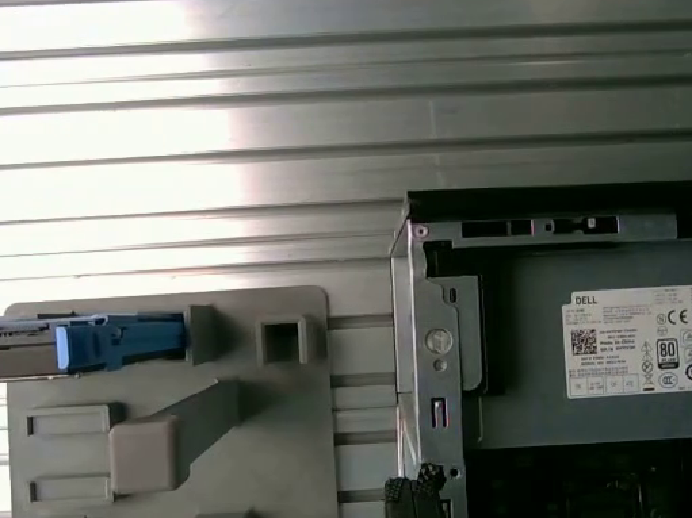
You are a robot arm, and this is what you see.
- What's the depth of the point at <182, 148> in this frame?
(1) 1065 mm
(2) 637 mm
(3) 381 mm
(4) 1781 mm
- 3
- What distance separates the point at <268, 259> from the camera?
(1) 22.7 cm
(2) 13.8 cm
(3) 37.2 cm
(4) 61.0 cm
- 3
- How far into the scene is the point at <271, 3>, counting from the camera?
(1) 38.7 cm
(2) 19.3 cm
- 1
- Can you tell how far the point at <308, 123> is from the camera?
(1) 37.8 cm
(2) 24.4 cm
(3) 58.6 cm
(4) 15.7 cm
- 1
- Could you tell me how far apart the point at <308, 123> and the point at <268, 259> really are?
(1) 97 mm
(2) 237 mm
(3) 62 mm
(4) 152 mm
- 1
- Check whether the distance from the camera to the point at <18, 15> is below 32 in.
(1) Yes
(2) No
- 1
